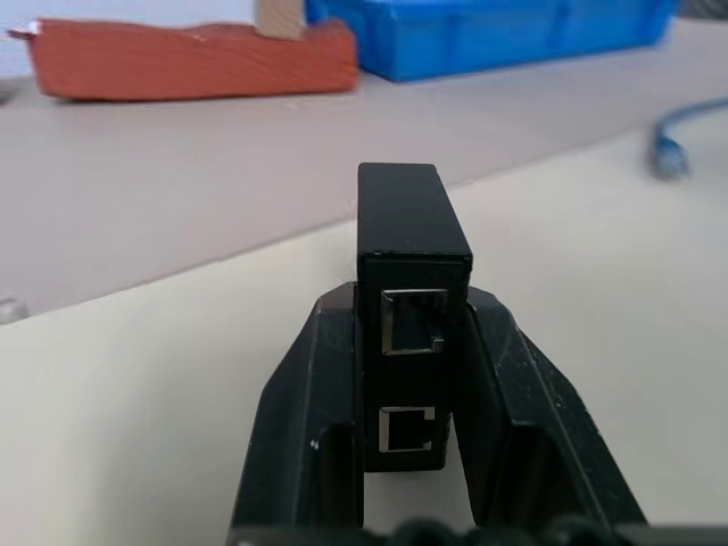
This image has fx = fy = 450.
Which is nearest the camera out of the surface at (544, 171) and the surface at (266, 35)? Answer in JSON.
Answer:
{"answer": "surface at (544, 171)"}
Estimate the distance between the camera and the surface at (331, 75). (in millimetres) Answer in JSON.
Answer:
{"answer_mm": 341}
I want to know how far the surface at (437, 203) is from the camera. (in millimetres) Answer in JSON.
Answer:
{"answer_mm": 90}
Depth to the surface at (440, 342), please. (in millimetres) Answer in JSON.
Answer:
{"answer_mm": 78}
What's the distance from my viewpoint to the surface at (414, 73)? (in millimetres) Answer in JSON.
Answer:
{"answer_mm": 373}
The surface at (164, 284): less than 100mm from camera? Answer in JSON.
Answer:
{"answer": false}
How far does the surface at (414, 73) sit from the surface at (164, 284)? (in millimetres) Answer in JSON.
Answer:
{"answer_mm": 296}
